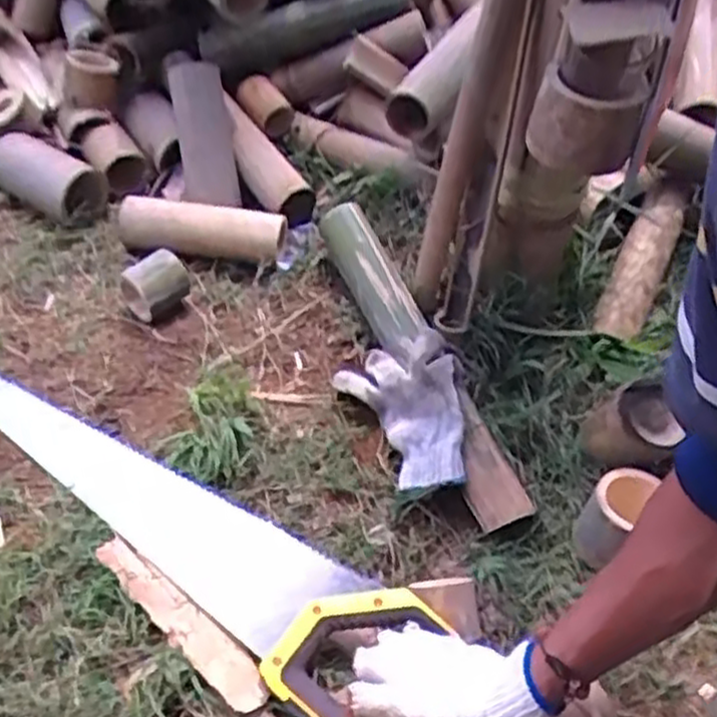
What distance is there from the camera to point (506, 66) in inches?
28.93

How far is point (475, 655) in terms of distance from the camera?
2.056ft

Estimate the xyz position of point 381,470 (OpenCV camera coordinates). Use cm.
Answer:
(2.4, 11.6, 82.7)

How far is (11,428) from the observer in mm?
801

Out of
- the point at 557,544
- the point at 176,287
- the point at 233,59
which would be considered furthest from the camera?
the point at 233,59

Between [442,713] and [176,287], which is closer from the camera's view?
[442,713]

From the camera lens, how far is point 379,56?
1084mm

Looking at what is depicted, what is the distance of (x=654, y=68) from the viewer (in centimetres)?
65.0

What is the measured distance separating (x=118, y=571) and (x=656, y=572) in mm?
456

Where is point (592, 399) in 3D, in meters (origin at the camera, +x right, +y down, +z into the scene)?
(0.262, 0.046, 0.910)

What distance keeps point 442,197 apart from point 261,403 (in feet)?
0.936

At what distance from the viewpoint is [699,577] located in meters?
0.512

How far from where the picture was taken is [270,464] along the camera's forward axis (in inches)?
31.59

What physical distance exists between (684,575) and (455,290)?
0.453m

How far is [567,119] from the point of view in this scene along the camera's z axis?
2.172 feet

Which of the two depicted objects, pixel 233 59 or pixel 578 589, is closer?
pixel 578 589

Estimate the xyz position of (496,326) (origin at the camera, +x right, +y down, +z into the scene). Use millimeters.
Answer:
(153, -35, 895)

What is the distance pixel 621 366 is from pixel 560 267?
13.5 centimetres

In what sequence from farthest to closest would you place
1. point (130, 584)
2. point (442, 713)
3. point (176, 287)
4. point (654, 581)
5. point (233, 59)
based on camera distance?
point (233, 59) > point (176, 287) > point (130, 584) > point (442, 713) > point (654, 581)

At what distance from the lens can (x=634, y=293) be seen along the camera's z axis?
3.244 feet

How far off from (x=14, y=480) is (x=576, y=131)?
0.601 m

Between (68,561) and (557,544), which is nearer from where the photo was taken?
(68,561)

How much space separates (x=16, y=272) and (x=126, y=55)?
340 millimetres
